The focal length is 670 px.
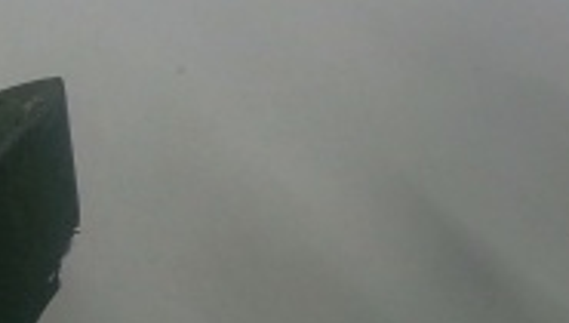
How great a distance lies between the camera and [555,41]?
150mm

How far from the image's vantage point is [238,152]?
0.137 meters

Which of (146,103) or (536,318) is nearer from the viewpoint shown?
(536,318)

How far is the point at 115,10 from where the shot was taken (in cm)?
15.4

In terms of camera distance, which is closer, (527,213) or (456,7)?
(527,213)

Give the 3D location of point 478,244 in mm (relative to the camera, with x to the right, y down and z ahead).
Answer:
(37, 16, 128)

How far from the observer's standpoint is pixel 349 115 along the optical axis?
141mm

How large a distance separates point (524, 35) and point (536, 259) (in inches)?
2.11

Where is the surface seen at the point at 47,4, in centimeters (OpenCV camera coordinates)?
(-5.6, -3.7, 15.5)

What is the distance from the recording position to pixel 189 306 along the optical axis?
122 mm

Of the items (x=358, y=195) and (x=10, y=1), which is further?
(x=10, y=1)

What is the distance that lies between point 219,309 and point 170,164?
3.1cm

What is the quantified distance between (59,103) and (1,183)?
0.062 feet

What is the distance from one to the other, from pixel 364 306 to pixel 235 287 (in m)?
0.024

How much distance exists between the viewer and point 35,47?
0.149 meters

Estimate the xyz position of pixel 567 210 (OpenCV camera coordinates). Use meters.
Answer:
(0.055, 0.009, 0.131)

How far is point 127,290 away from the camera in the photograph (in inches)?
4.87

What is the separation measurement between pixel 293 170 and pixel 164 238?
2.9 centimetres

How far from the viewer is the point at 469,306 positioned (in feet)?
0.402

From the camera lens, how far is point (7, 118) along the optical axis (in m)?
0.084

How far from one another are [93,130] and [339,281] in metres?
0.059
